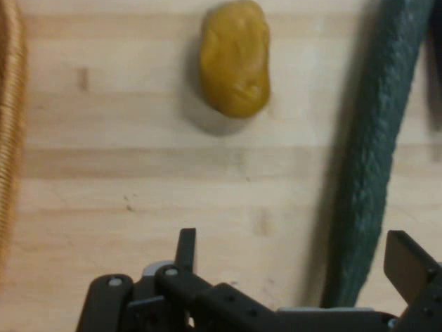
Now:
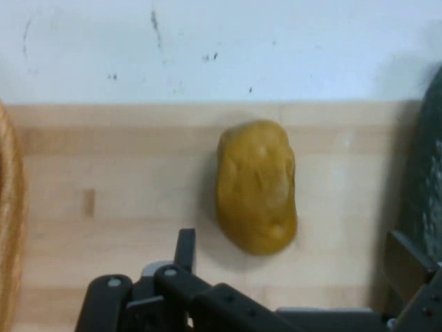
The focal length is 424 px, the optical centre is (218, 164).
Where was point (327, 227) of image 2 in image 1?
[297, 100]
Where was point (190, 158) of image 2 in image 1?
[175, 40]
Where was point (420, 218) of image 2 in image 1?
[377, 83]
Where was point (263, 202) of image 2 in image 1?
[241, 66]
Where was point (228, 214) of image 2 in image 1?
[210, 79]
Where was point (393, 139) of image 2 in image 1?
[359, 23]
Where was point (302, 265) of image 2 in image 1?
[275, 132]
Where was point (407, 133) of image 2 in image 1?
[371, 18]
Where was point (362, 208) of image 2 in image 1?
[329, 84]
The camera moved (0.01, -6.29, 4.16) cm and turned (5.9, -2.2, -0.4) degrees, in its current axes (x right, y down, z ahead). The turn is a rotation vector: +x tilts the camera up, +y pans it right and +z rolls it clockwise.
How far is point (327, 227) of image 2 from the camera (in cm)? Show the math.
In image 1: (297, 100)
Lens distortion: small
With the camera's turn undone = (297, 100) rotated by (-5.9, 2.2, 0.4) degrees = (313, 144)
Shift in y = 144 - 227 = -83 px
Pixels from centre = 144 - 164 = -20 px
Depth = (focal length * move down - pixels from centre * move ahead) / shift = (424 * (-6.29) - (-20) * 4.16) / (-83) = (-2666.96 - (-83.2)) / (-83) = -2583.76 / (-83) = 31.1 cm
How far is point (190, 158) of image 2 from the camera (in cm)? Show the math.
In image 1: (175, 40)
Lens distortion: small
With the camera's turn undone = (175, 40) rotated by (-5.9, 2.2, 0.4) degrees = (193, 86)
Shift in y = 86 - 158 = -72 px
Pixels from centre = 86 - 164 = -78 px
Depth = (focal length * move down - pixels from centre * move ahead) / shift = (424 * (-6.29) - (-78) * 4.16) / (-72) = (-2666.96 - (-324.48)) / (-72) = -2342.48 / (-72) = 32.5 cm
